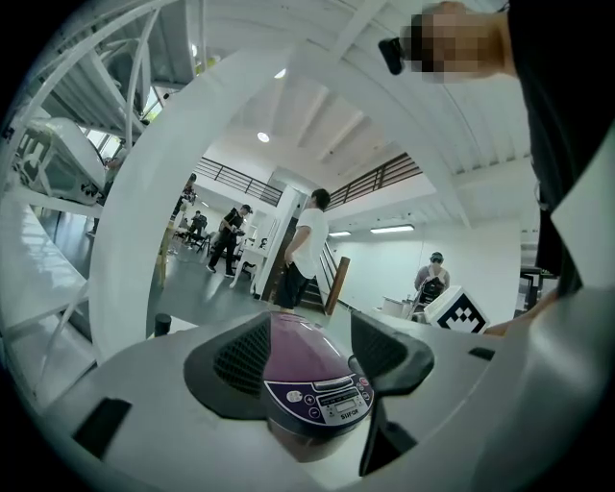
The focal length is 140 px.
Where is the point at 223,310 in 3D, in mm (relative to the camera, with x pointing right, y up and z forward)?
(-1060, -810, 1511)

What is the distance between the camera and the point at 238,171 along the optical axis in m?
5.648

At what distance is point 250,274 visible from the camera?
11.992ft

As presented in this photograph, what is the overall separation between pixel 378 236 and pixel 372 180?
161.9 cm

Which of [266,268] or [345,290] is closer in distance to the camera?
[266,268]

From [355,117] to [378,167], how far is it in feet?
8.645

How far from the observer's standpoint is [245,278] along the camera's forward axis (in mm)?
3269

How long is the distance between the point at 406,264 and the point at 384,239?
1.033 metres

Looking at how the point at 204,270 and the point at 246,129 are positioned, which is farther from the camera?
the point at 246,129

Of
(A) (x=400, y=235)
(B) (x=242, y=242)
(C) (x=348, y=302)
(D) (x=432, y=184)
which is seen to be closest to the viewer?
(D) (x=432, y=184)

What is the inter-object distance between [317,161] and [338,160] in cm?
108.5

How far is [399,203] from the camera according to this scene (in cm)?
227.7

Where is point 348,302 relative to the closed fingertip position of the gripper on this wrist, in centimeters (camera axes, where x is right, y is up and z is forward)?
(111.2, -169.2, 399.5)

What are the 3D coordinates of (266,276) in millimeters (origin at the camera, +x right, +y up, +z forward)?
(-755, -549, 2382)

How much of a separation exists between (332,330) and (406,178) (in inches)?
113.27

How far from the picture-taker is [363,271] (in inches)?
159.27

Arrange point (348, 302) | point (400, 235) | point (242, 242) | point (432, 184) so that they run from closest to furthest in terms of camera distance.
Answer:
point (432, 184) < point (400, 235) < point (348, 302) < point (242, 242)

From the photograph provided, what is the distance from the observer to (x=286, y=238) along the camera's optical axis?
2.504 metres

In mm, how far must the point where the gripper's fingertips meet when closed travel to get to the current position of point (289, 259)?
1170

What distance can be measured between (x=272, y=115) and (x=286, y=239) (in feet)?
18.933

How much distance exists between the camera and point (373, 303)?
3.345 meters

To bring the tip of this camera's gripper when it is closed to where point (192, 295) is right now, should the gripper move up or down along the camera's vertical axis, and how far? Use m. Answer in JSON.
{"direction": "down", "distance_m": 0.602}

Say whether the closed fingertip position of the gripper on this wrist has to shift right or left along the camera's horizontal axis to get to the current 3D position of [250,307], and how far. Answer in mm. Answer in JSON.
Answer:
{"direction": "left", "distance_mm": 881}

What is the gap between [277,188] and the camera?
6.674 m

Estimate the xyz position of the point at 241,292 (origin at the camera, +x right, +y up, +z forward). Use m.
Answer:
(-1.208, -0.848, 2.321)

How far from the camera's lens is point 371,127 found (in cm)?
414.3

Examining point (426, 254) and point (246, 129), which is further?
point (246, 129)
